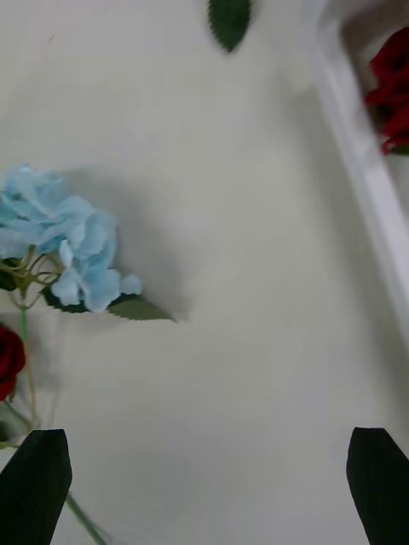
the spot at pixel (115,459) z-depth (centimeters) = 32.8
lens-to-hydrangea at (67,238) distance (centimeters) = 23.1
the spot at pixel (103,238) z-depth (centimeters) = 23.5
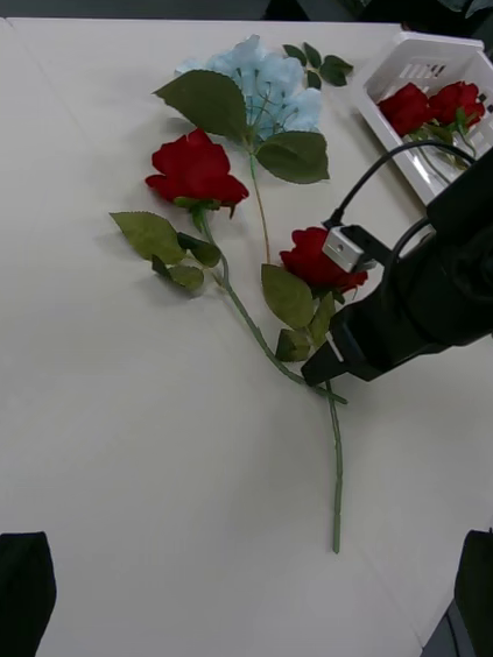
the spot at pixel (378,213) z-depth (centimeters) = 61.7
lens-to-spot at pixel (69,494) distance (centimeters) = 32.0
the spot at pixel (135,37) z-depth (centimeters) = 55.2
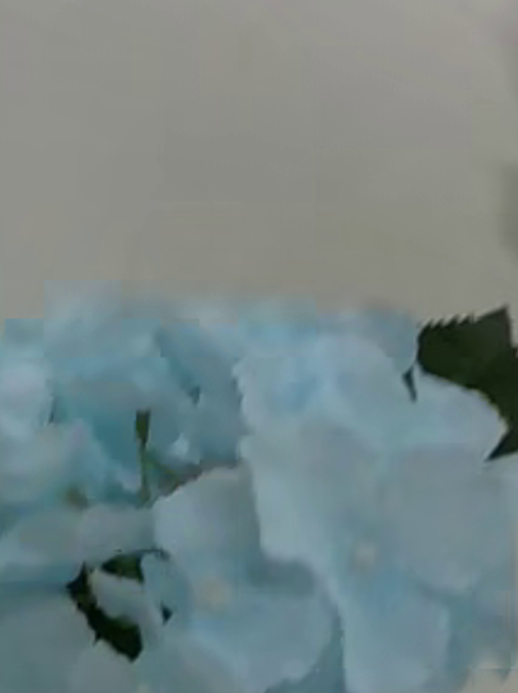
the blue flower at (207,562) z-depth (centimeters) = 19.4
lens-to-spot at pixel (190,76) distance (centimeters) = 31.4
the spot at pixel (188,684) z-depth (centimeters) = 18.9
